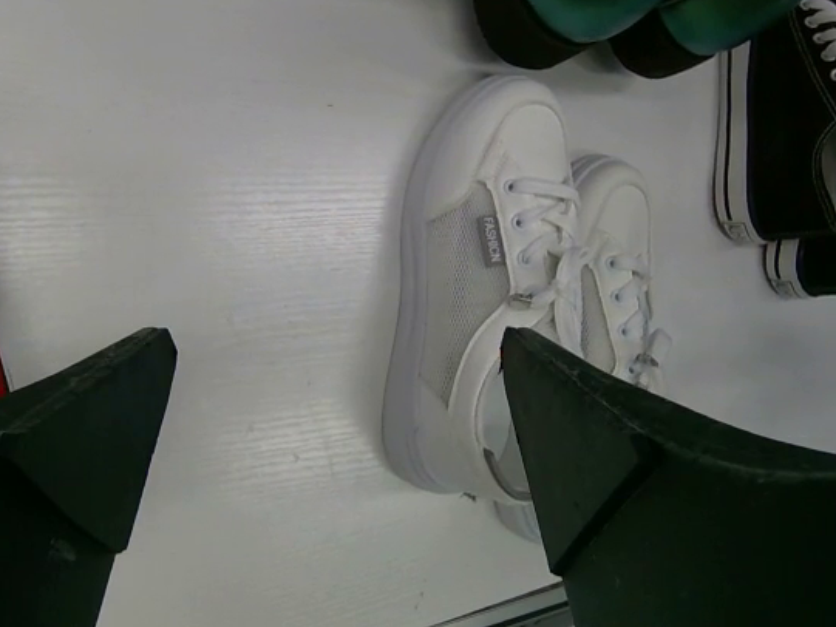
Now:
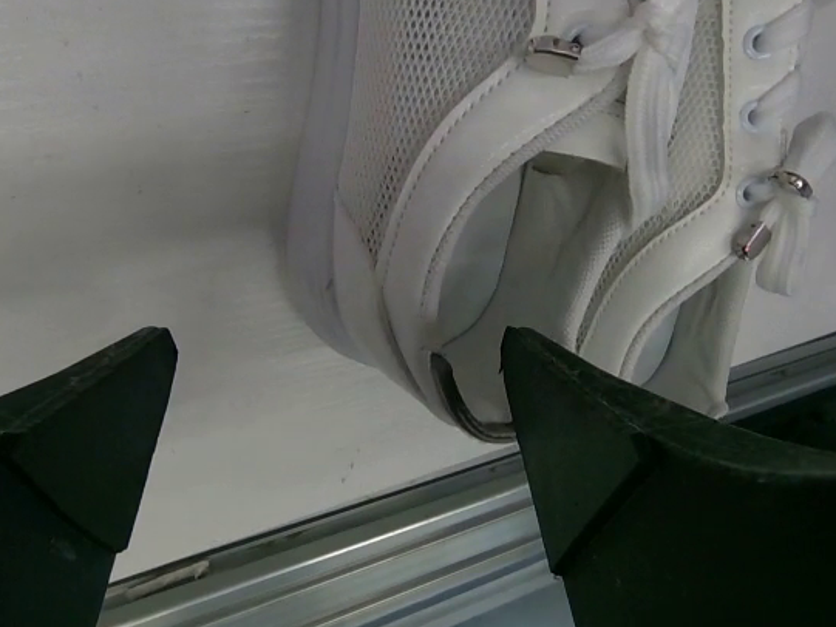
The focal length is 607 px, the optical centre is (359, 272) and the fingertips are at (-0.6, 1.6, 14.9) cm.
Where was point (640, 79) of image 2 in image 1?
[559, 310]
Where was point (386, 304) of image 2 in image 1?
[455, 428]
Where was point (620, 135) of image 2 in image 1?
[556, 338]
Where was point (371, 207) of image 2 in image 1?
[442, 379]
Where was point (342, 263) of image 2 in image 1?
[425, 414]
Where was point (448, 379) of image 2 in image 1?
[493, 469]
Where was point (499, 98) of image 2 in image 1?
[500, 321]
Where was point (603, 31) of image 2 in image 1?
[540, 291]
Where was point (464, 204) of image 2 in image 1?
[490, 369]
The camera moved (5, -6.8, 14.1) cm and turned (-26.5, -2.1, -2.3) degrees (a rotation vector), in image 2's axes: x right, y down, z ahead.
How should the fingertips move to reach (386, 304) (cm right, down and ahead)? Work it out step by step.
Same point in image 1: (455, 428)
Lens distortion: small
With the camera's turn undone = (455, 428) rotated by (26.5, 2.1, 2.3) degrees = (477, 146)
Disparity in y = 146 - 304 = -158 px
Pixels from centre = 146 - 272 = -126 px
Depth = (focal length * move down - pixels from centre * move ahead) / disparity = (607 * (-6.8) - (-126) * 14.1) / (-158) = (-4127.6 - (-1776.6)) / (-158) = -2351 / (-158) = 14.9 cm
Right of the camera = (x - centre x) * depth / focal length = (386 - 359) * 14.9 / 607 = 0.7 cm
Down from the camera = (y - centre y) * depth / focal length = (304 - 272) * 14.9 / 607 = 0.8 cm
From the fingertips = (right, down, depth) - fingertips = (0.7, 0.8, 14.9) - (-0.6, 1.6, 14.9) = (1.3, -0.8, 0.0) cm
Between the fingers? maybe
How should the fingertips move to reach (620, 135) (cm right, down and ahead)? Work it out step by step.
Same point in image 1: (556, 338)
Lens distortion: small
With the camera's turn undone = (556, 338) rotated by (26.5, 2.1, 2.3) degrees = (596, 56)
Disparity in y = 56 - 135 = -79 px
Pixels from centre = 56 - 272 = -216 px
Depth = (focal length * move down - pixels from centre * move ahead) / disparity = (607 * (-6.8) - (-216) * 14.1) / (-79) = (-4127.6 - (-3045.6)) / (-79) = -1082 / (-79) = 13.7 cm
Right of the camera = (x - centre x) * depth / focal length = (620 - 359) * 13.7 / 607 = 5.9 cm
Down from the camera = (y - centre y) * depth / focal length = (135 - 272) * 13.7 / 607 = -3.1 cm
From the fingertips = (right, down, depth) - fingertips = (5.9, -3.1, 13.7) - (-0.6, 1.6, 14.9) = (6.5, -4.7, -1.2) cm
Between the fingers? no
